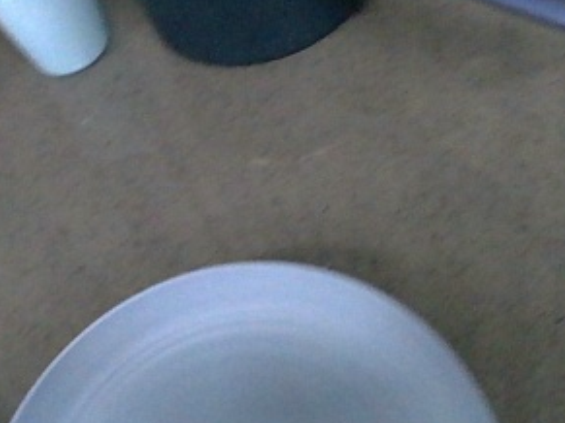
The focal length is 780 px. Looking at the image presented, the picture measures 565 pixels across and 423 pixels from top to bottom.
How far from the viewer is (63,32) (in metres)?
0.503

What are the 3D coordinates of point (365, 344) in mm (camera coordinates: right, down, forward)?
(36, 58, 345)

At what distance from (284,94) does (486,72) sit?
118 millimetres

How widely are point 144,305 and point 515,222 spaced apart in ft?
0.605

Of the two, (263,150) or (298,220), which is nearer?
(298,220)

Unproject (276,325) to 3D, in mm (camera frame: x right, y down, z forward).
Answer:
(-3, 53, 366)

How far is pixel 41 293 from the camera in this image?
0.428 m

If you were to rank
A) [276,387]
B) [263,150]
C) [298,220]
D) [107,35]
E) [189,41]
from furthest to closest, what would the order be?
[107,35] > [189,41] > [263,150] > [298,220] > [276,387]

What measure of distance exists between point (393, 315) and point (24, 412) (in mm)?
173

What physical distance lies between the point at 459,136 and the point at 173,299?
17.7 centimetres

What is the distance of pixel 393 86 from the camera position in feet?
1.497

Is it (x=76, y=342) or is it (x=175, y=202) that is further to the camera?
(x=175, y=202)

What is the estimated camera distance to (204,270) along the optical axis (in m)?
0.371

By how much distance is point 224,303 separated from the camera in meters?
0.372

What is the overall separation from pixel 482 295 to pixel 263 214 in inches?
4.85

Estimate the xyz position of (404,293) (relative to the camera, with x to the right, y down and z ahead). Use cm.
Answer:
(5.8, 3.9, 37.7)

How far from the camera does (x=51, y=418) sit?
1.164 feet

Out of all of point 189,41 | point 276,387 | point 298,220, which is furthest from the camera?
point 189,41

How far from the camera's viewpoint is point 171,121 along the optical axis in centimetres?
48.5

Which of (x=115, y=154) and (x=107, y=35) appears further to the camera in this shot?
(x=107, y=35)

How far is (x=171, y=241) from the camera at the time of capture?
0.428 metres

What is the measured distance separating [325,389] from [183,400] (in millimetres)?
67

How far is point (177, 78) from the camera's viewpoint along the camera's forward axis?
50.7 centimetres
